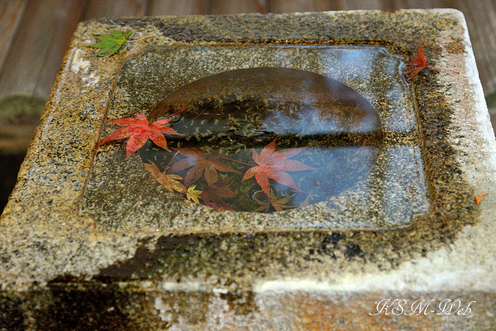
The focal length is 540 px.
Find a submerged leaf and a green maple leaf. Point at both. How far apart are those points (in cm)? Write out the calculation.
Submerged leaf: pixel (200, 165), depth ≈ 45.3 cm
Green maple leaf: pixel (111, 42), depth ≈ 51.5 cm
Gap across the image ≈ 14.9 cm
Depth gap = 51.5 − 45.3 = 6.2 cm
Total distance = √(gap across the image² + depth gap²) = √(14.9² + 6.2²) = 16.1 cm
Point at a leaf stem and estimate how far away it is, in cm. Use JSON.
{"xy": [238, 162], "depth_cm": 45.5}
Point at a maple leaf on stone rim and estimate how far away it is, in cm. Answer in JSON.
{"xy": [140, 132], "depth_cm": 45.7}
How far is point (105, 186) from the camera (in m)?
0.421
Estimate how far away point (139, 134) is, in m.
0.456
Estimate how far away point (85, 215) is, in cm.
40.4
